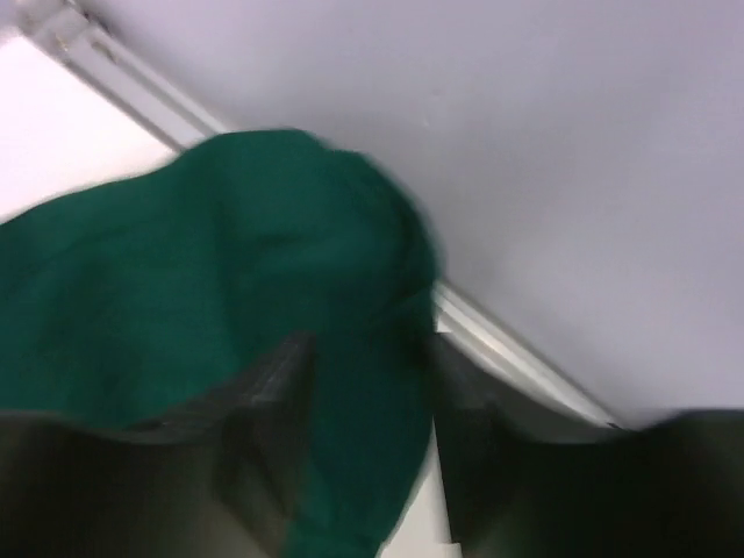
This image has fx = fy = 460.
Tell me how much farther the gripper must advance to line up with the green cloth at (145, 285). I need it in inches.
=> 4.1 inches
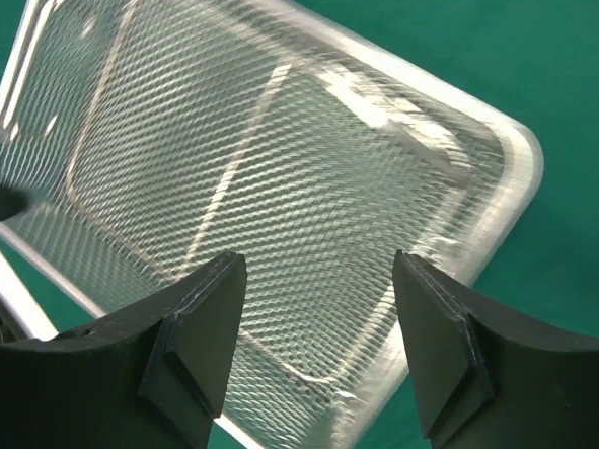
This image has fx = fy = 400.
Tell me how much farther the gripper must advance to line up with the green cloth at (542, 41). I need it in inches.
=> 5.9 inches
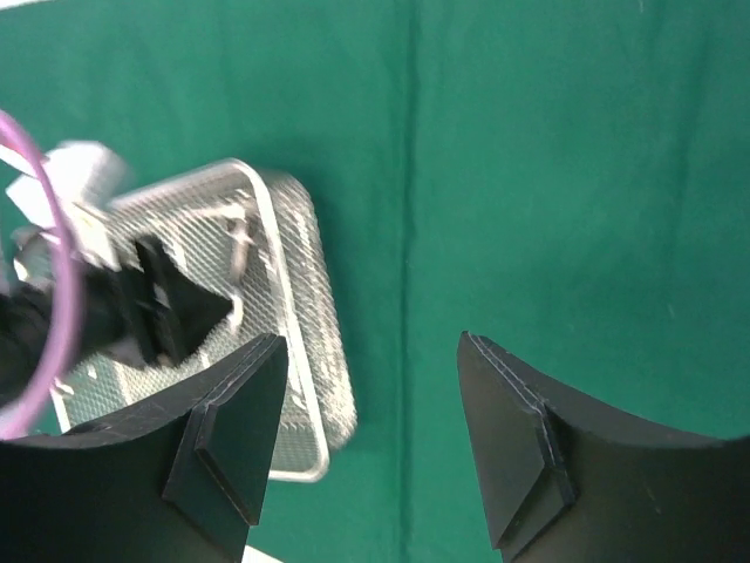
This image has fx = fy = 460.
Tell me how much farther the gripper must advance to line up with the green cloth at (524, 170). I need it in inches.
=> 6.8 inches
